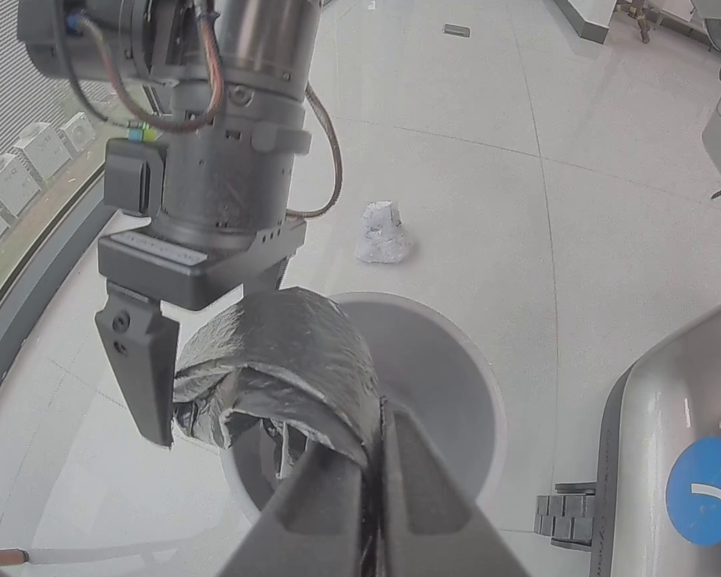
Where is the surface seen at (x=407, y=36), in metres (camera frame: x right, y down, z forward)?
(0.185, -0.959, 1.102)

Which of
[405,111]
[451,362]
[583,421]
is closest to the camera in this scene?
[451,362]

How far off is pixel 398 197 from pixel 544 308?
35.7cm

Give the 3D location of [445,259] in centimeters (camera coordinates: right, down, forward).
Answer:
(15.7, -5.1, 62.5)

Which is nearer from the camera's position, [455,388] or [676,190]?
[455,388]

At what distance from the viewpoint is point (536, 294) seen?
1.934 feet

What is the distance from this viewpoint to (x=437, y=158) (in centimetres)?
75.2

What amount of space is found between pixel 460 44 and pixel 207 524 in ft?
5.037

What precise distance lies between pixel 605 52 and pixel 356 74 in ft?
4.267

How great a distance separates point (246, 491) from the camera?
0.250 metres

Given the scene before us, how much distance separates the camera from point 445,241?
0.643 metres

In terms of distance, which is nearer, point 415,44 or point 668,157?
point 668,157

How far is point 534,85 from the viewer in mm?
945

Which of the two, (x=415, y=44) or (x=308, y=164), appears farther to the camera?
(x=415, y=44)

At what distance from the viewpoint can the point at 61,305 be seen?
542 millimetres

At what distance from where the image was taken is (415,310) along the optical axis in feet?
0.998

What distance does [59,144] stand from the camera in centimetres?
52.5

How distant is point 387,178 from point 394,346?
1.525 ft

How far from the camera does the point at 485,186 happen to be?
713 millimetres

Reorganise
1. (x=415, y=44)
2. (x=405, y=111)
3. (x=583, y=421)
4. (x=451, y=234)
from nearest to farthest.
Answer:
(x=583, y=421) → (x=451, y=234) → (x=405, y=111) → (x=415, y=44)

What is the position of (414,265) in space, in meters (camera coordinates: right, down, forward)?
(0.097, -0.039, 0.619)

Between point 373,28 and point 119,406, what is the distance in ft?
4.813

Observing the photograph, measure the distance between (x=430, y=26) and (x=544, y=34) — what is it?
57.9 cm
